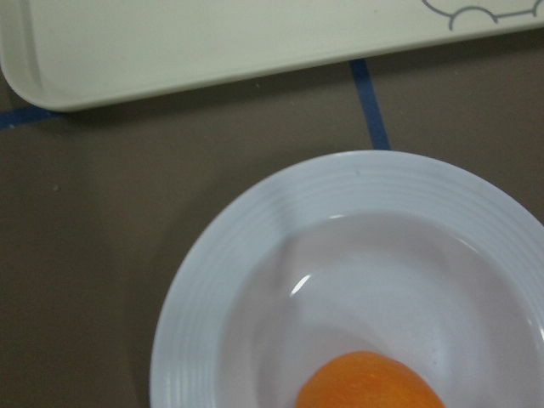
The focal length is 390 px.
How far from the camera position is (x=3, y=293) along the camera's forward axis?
8.17 inches

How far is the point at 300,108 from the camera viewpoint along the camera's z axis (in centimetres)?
22.5

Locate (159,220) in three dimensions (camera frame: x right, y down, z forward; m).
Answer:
(-0.061, 0.008, 0.214)

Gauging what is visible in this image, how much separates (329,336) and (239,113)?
130 mm

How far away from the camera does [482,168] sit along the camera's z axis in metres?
0.23

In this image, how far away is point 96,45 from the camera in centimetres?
22.3

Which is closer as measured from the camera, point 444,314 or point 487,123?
point 444,314

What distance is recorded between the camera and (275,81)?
0.23 m

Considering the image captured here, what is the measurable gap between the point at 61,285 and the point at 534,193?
0.27 meters

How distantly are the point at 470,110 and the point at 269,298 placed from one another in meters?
0.16

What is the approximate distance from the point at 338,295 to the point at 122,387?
119 mm

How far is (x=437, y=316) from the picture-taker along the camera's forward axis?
0.662 feet

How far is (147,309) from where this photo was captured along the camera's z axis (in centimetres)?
20.6

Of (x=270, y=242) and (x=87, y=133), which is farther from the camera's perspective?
(x=87, y=133)

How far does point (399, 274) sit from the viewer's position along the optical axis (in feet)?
0.67

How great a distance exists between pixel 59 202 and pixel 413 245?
189 millimetres

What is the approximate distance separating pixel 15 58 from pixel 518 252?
28.0 cm

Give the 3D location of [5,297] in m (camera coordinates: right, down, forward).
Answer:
(-0.141, 0.048, 0.207)

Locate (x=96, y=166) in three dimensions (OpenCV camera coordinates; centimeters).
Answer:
(-9.7, -2.2, 21.7)

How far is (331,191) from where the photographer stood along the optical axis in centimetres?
19.3
